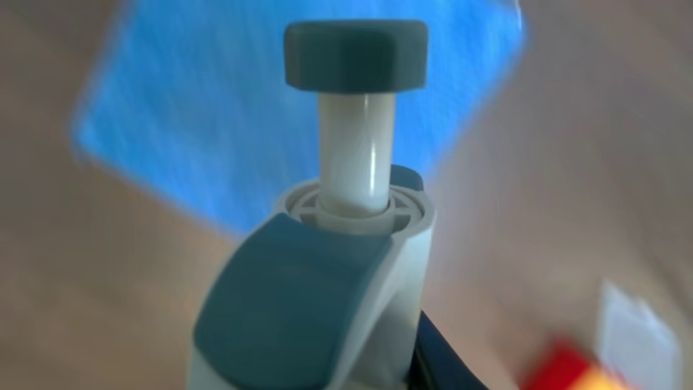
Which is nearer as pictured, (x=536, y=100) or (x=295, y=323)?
(x=295, y=323)

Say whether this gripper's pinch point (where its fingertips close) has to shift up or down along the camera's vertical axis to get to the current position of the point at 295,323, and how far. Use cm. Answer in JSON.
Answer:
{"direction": "up", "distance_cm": 1.6}

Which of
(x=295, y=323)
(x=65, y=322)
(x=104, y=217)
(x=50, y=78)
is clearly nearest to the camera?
(x=295, y=323)

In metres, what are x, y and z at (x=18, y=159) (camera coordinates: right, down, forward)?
(-0.287, -0.033, 0.312)

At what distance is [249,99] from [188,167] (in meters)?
0.086

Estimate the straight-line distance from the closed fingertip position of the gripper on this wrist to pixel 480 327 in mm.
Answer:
374

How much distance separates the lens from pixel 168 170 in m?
0.327

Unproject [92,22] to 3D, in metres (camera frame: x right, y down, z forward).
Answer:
(-0.206, -0.145, 0.291)

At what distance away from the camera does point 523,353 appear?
0.426 meters

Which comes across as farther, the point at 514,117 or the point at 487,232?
the point at 487,232

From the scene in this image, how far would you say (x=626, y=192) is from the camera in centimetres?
38.5

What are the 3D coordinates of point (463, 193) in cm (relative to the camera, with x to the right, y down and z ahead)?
(13.1, -0.3, 36.5)

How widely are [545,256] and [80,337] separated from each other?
512 millimetres

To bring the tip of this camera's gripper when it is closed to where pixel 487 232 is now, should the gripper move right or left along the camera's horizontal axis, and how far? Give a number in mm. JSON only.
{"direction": "right", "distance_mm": 162}

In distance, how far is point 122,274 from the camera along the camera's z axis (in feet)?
1.146

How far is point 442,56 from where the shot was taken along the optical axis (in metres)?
0.324

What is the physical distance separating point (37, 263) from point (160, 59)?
0.765ft

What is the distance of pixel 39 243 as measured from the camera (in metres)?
0.333

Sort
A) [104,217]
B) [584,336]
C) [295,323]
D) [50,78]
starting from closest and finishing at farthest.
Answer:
[295,323], [50,78], [104,217], [584,336]

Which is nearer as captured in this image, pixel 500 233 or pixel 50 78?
pixel 50 78

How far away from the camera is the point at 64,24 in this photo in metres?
0.289

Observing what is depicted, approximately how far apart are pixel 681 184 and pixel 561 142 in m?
0.160

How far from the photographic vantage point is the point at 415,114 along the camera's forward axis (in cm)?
33.7

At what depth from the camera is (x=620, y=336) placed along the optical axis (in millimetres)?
434

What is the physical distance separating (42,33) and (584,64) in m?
0.492

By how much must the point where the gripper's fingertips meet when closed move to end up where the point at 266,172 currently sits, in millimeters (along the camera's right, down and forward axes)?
(-69, -58, 241)

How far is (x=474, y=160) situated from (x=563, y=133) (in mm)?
98
